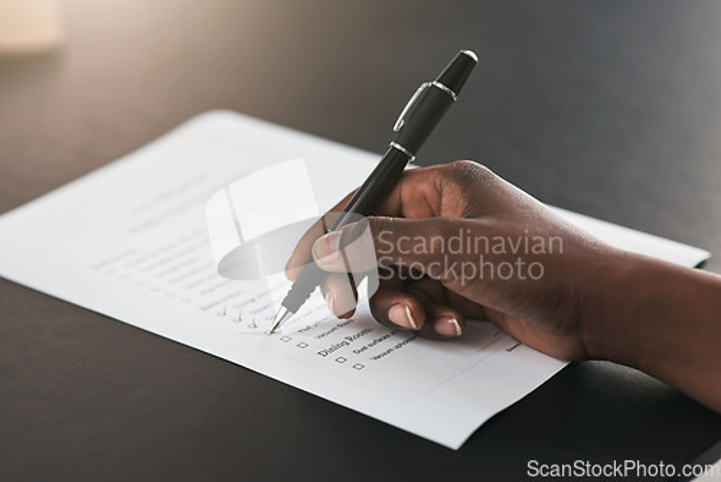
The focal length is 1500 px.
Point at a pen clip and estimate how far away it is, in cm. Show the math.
Position in the image: (410, 106)
Edges: (394, 130), (426, 82)
Size in pixels = √((426 − 394)² + (130 − 82)²) = 58 px
Physical size ≈ 2.2 cm
Distance = focal length × physical size ÷ size in pixels = 1500 × 2.2 ÷ 58 = 56.9 cm
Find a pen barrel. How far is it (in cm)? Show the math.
Position in the image: (351, 215)
Edges: (287, 308), (401, 152)
Size in pixels = √((401 − 287)² + (308 − 152)²) = 193 px
Physical size ≈ 7.3 cm
Distance = focal length × physical size ÷ size in pixels = 1500 × 7.3 ÷ 193 = 56.7 cm
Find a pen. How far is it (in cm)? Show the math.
Position in the image: (388, 166)
Edges: (270, 331), (469, 51)
Size in pixels = √((469 − 270)² + (331 − 51)²) = 344 px
Physical size ≈ 13.1 cm
Distance = focal length × physical size ÷ size in pixels = 1500 × 13.1 ÷ 344 = 57.1 cm
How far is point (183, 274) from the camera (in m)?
0.60
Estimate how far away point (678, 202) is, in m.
0.66
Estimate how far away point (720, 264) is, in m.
0.61
